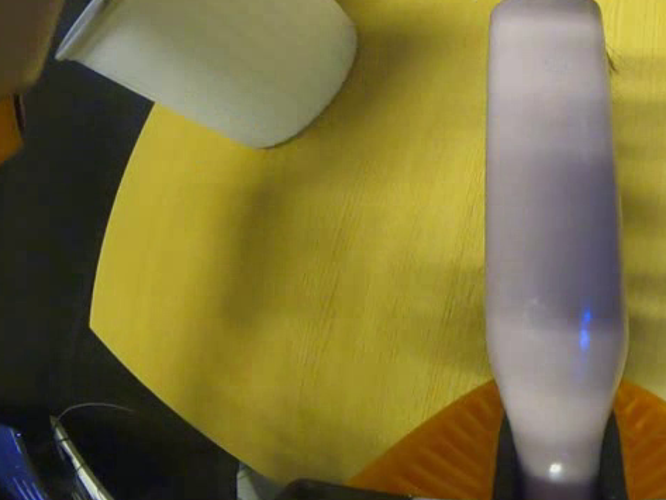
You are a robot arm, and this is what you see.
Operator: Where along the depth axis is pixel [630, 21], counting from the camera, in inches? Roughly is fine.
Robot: Around 7 inches.
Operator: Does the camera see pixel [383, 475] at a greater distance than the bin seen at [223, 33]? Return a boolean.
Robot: False
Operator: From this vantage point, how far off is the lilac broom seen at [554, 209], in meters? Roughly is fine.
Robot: It's roughly 0.09 meters from the lens.
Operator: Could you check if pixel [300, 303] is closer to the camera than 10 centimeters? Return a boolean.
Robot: False
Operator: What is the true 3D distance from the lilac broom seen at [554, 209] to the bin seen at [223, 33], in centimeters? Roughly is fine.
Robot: Roughly 23 centimeters in a straight line.
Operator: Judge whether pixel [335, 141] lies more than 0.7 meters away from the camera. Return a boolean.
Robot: False
